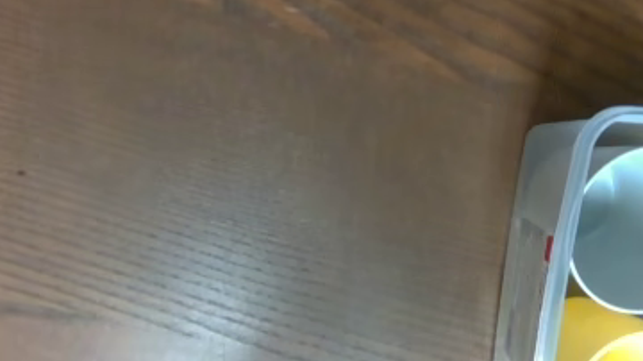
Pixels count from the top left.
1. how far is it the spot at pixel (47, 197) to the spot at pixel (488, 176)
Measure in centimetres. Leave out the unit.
24.3
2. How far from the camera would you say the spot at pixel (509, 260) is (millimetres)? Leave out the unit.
332
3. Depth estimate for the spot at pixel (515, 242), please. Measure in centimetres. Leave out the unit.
33.0
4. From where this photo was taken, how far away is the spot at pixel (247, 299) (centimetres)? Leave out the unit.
33.7
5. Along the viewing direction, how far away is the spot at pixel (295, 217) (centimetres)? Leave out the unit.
33.0
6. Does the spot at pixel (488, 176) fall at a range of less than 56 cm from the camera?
Yep.
